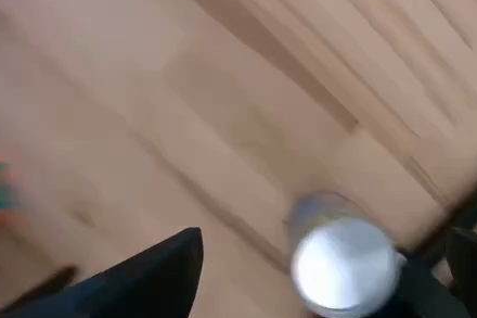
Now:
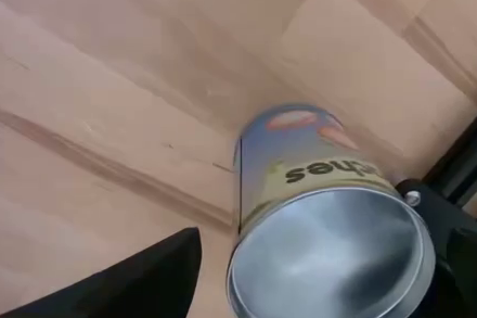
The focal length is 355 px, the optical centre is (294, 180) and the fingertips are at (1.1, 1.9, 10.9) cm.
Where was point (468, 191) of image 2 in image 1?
[440, 261]
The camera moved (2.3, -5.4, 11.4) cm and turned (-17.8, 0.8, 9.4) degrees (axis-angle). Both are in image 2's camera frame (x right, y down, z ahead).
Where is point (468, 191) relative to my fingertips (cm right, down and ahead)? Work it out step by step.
Match in image 1: (440, 261)
Lens distortion: small
With the camera's turn undone = (440, 261) rotated by (17.8, -0.8, -9.4) degrees = (435, 126)
Shift in y = 126 − 191 = -65 px
Pixels from centre = 126 − 180 = -54 px
Depth = (focal length × move down − pixels from centre × move ahead) ÷ shift = (355 × (-5.4) − (-54) × 11.4) ÷ (-65) = (-1917 − (-615.6)) ÷ (-65) = -1301.4 ÷ (-65) = 20.0 cm
Right of the camera = (x − centre x) × depth ÷ focal length = (468 − 294) × 20.0 ÷ 355 = 9.8 cm
Down from the camera = (y − centre y) × depth ÷ focal length = (191 − 180) × 20.0 ÷ 355 = 0.6 cm
From the fingertips = (right, down, depth) − fingertips = (9.8, 0.6, 20.0) − (1.1, 1.9, 10.9) = (8.7, -1.3, 9.1) cm
If I closed now, would that point be between the fingertips? no
